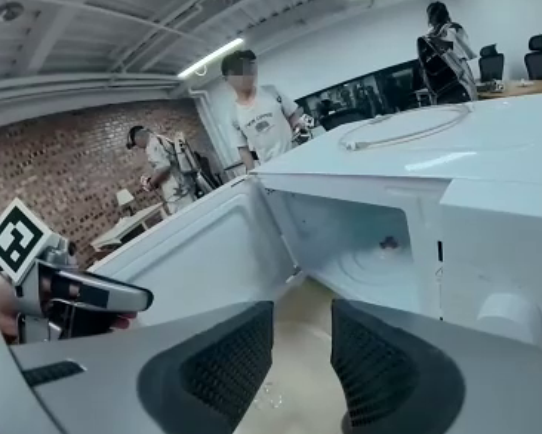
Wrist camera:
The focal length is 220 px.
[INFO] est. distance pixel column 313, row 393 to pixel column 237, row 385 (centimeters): 26.8
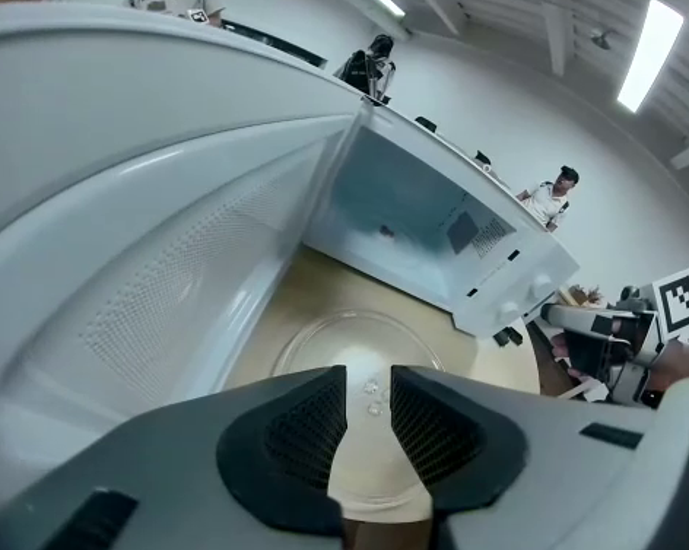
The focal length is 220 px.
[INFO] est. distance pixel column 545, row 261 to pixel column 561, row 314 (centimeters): 13.1
